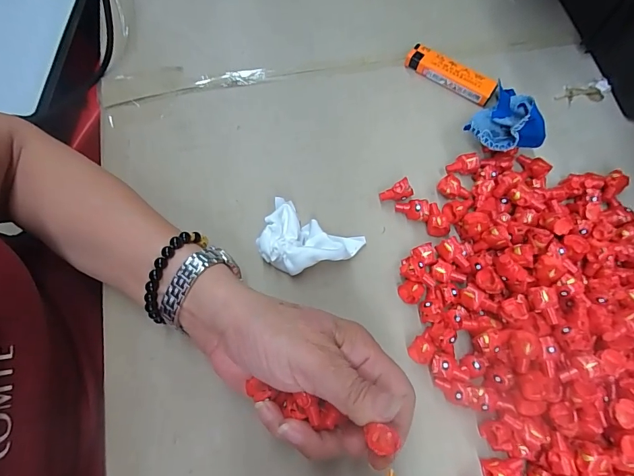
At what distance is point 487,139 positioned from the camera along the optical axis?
319mm

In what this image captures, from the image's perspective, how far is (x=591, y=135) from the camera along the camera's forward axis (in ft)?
1.166

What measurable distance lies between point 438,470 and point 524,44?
0.375 meters

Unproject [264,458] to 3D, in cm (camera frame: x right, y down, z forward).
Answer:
(-3.6, 15.0, 26.5)

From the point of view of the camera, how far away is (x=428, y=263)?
295 mm

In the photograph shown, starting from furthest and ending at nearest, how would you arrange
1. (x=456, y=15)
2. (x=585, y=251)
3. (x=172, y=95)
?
(x=456, y=15), (x=172, y=95), (x=585, y=251)

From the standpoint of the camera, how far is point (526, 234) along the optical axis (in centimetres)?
28.4

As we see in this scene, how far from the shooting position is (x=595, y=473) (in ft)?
0.799

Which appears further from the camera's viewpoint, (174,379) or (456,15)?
(456,15)

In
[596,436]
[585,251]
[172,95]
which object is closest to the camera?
[596,436]

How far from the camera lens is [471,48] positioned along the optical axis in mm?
376

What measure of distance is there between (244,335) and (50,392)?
0.132 m

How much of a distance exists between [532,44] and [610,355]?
0.286 meters

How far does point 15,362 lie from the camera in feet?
0.694

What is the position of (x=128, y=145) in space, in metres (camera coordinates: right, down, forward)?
(-0.166, -0.081, 0.337)

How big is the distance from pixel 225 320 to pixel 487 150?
25.7cm

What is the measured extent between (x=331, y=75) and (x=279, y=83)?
4.8 centimetres

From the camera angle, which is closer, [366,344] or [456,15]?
[366,344]

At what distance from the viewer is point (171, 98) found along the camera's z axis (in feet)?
1.129

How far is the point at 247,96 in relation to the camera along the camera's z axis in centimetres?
34.9

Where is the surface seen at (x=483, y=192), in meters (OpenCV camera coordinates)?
(0.131, -0.036, 0.313)

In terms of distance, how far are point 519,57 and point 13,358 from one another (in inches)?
18.08

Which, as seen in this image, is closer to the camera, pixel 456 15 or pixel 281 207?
pixel 281 207
